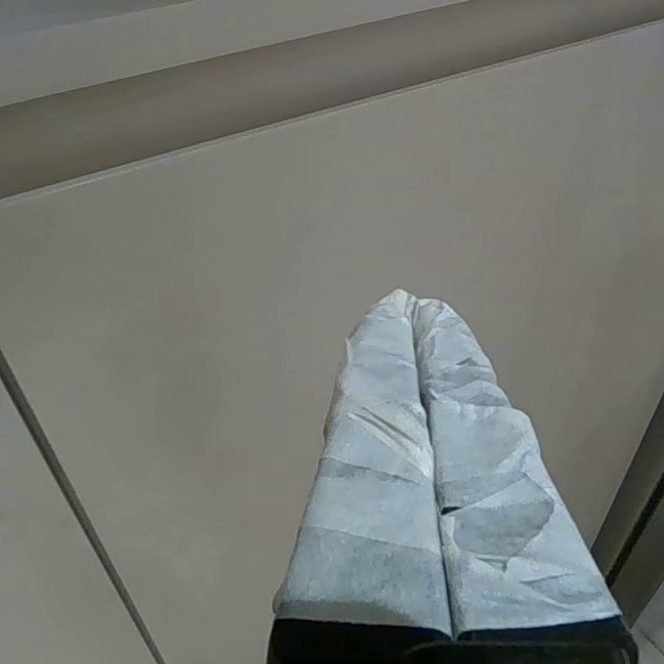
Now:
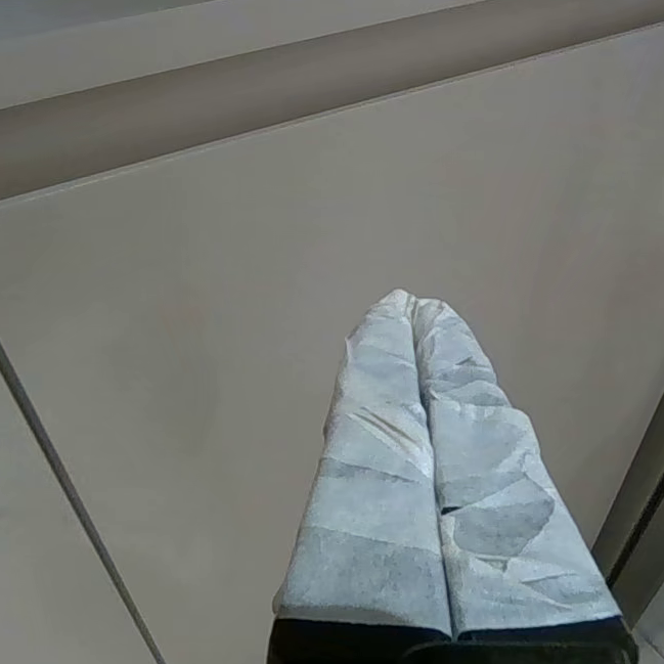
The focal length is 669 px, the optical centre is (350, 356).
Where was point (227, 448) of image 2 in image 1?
[227, 448]
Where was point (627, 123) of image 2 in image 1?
[629, 120]
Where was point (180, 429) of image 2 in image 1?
[179, 429]
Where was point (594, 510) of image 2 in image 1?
[595, 507]
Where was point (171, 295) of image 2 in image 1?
[170, 295]
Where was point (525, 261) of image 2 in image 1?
[526, 259]
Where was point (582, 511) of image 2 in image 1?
[582, 509]
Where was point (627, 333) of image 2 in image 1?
[628, 331]
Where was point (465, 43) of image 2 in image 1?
[466, 40]
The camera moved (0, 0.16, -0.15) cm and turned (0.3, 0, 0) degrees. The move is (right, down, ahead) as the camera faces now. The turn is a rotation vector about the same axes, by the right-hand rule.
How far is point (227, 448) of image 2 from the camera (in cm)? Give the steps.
Same point in image 1: (227, 448)
Lens distortion: small
Without the rotation = (227, 448) rotated by (-0.3, 0, 0) degrees = (227, 452)
Disparity in y = 452 - 448 = 4 px, too small to triangulate
Depth by eye: about 31.1 cm
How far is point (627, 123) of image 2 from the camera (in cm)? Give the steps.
Same point in image 1: (629, 120)
Lens distortion: small
Without the rotation = (629, 120) rotated by (-0.3, 0, 0) degrees = (628, 124)
Disparity in x = 628 - 627 = 1 px, too small to triangulate
Depth by eye: about 35.7 cm
